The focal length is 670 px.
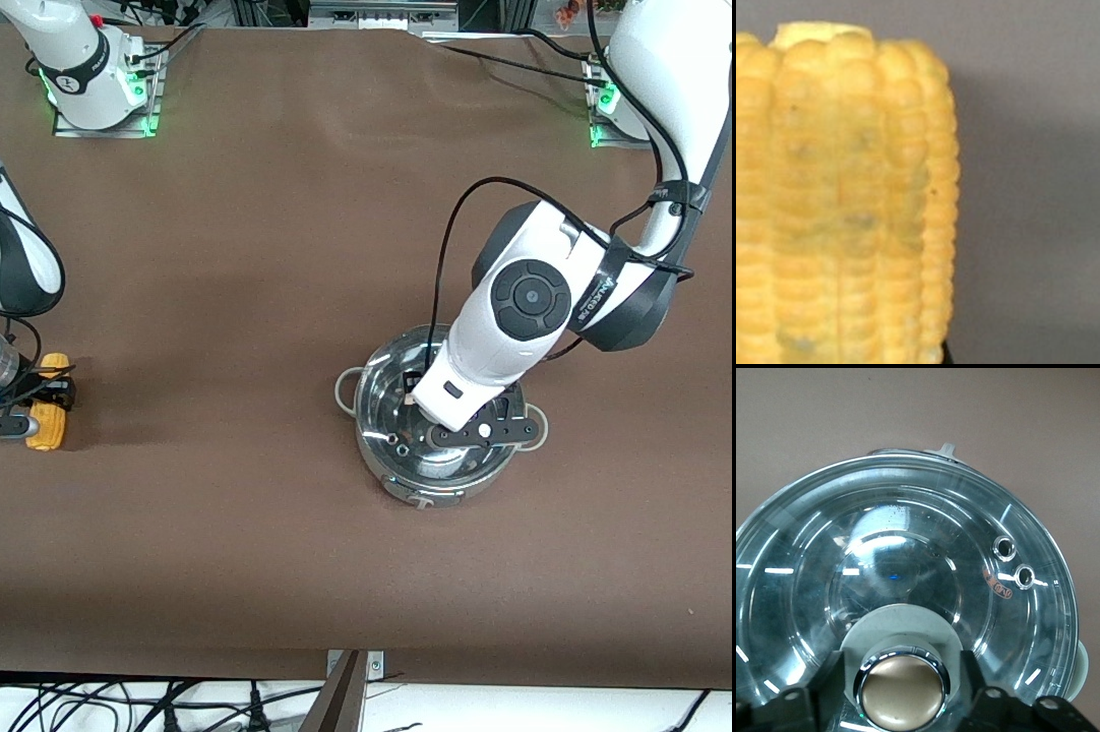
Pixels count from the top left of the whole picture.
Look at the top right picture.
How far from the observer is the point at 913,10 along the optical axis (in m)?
0.168

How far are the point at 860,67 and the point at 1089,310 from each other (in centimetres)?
10.8

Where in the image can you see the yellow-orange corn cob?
[822, 270]

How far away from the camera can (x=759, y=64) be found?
11.0 centimetres

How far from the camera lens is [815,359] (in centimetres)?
11.6

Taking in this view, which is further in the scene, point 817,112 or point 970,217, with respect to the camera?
point 970,217

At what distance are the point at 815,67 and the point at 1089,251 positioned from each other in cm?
10.4

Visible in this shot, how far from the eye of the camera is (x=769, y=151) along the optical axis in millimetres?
108

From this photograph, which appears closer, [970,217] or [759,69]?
[759,69]

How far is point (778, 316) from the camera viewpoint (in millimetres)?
114

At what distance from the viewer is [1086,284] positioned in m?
0.185

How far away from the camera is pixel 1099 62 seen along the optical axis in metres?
0.173

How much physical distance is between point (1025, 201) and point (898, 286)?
7.1 cm

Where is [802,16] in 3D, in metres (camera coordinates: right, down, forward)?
(-0.030, -0.043, 0.167)

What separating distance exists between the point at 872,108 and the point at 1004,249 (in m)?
0.084

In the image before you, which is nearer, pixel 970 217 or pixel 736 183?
pixel 736 183

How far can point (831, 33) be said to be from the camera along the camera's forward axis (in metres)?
0.117

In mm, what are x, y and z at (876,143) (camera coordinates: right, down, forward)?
(-7, -7, 110)
